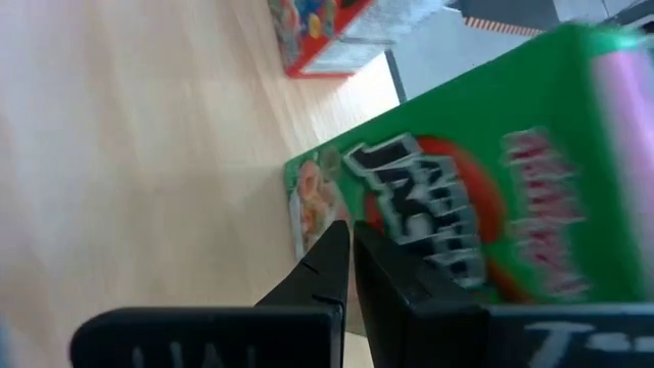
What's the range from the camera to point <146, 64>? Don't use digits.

fourteen centimetres

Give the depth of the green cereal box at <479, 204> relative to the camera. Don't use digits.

eight centimetres

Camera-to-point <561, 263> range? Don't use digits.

six centimetres

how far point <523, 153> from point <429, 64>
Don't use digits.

one hundred eighty-nine centimetres

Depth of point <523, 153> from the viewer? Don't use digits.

seven centimetres

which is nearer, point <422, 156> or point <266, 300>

point <266, 300>

